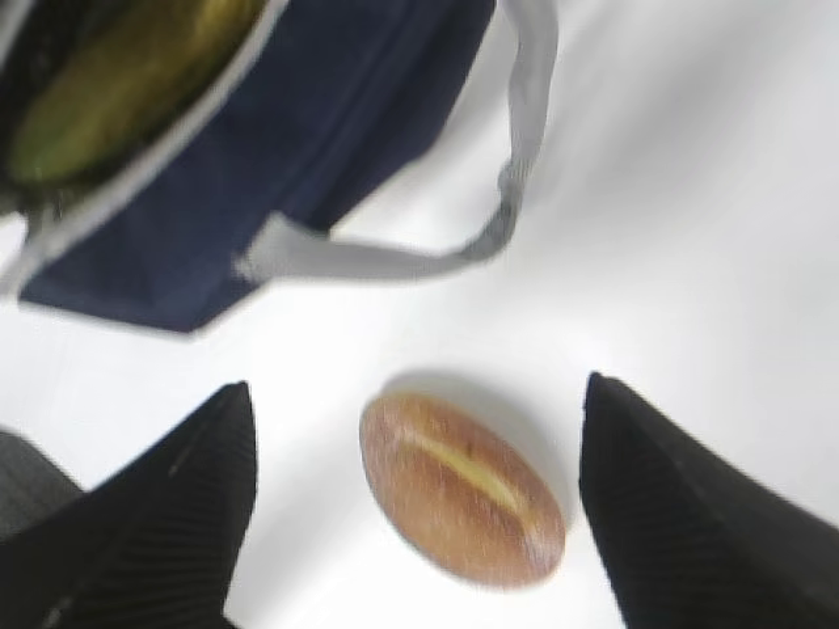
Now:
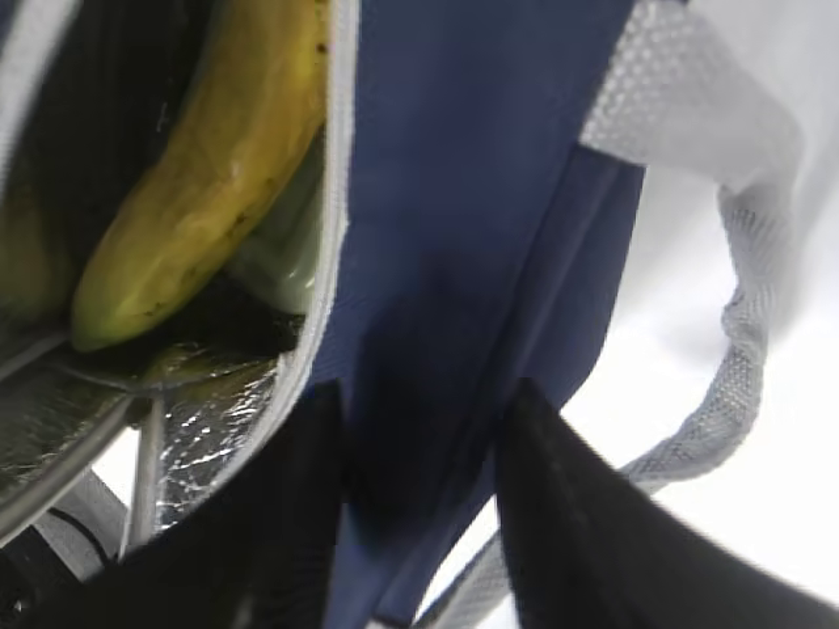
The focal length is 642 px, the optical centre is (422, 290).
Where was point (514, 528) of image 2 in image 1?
on the gripper
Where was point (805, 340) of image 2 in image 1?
[562, 276]
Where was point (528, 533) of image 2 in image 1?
on the gripper
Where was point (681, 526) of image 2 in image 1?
on the gripper
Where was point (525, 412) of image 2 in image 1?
on the gripper
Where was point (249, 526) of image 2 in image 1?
on the gripper
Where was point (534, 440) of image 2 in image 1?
on the gripper
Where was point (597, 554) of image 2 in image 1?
on the gripper
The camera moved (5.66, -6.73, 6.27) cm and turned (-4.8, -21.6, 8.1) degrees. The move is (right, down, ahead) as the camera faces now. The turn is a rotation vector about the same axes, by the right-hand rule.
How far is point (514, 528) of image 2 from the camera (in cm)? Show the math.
In image 1: it moves with the camera, so can't triangulate
Depth by eye ≈ 10.1 cm
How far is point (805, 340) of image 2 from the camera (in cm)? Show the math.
In image 1: (562, 276)
Lens distortion: small
With the camera's turn undone = (562, 276) rotated by (4.8, 21.6, -8.1) degrees = (846, 172)
Disparity in y = 172 - 340 = -168 px
Pixels from centre = 172 - 290 = -118 px
Depth = (focal length * move down - pixels from centre * move ahead) / disparity = (642 * (-6.73) - (-118) * 6.27) / (-168) = (-4320.66 - (-739.86)) / (-168) = -3580.8 / (-168) = 21.3 cm
